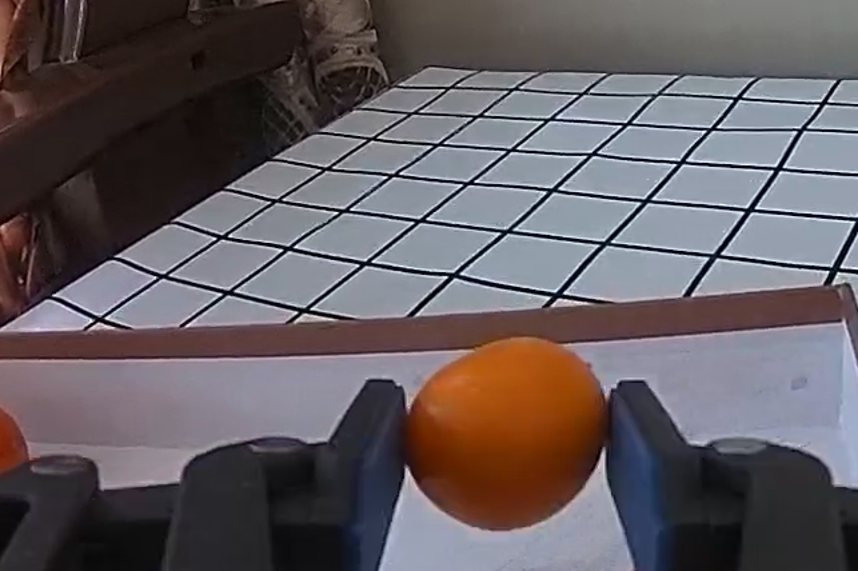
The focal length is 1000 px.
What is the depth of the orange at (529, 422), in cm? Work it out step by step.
Physical size ≈ 2.8 cm
Edge pixels: (419, 484), (598, 384)
Size in the image = sqrt((598 - 419)^2 + (484 - 384)^2) = 205 px
Distance from the camera = focal length * physical size / size in the image = 1000 * 2.8 / 205 = 13.7 cm
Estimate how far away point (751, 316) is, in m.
0.25
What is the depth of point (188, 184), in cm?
62.5
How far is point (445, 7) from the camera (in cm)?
68.1
